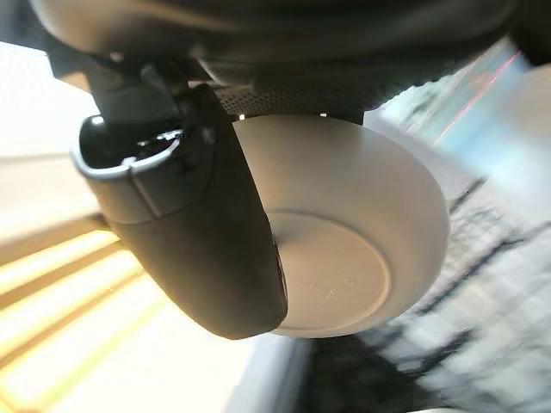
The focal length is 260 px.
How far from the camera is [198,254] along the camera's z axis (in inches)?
2.56

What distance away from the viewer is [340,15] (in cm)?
4.7

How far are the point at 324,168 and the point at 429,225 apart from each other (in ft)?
0.196

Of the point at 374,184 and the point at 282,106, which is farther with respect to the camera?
the point at 374,184

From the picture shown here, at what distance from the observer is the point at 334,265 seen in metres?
0.124

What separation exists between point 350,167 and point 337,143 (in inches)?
0.45

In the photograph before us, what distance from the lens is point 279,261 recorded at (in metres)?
0.100

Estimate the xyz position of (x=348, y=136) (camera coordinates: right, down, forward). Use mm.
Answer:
(30, -32, 107)

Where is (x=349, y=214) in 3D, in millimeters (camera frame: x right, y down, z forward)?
(31, 0, 109)

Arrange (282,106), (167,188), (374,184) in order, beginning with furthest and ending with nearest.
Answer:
1. (374,184)
2. (282,106)
3. (167,188)

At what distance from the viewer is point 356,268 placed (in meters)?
0.123

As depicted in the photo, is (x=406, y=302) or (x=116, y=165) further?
(x=406, y=302)

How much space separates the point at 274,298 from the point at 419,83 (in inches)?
3.13

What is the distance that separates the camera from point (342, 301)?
5.42 inches

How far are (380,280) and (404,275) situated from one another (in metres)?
0.011

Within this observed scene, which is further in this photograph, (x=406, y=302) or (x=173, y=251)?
(x=406, y=302)

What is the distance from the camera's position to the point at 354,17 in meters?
0.047

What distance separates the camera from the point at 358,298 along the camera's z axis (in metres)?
0.134

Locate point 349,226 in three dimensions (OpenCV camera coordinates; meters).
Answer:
(0.032, 0.005, 0.110)

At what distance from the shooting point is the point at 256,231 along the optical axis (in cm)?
7.4

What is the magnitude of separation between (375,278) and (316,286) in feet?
0.097

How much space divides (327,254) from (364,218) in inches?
0.93

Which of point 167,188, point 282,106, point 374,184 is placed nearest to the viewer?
point 167,188
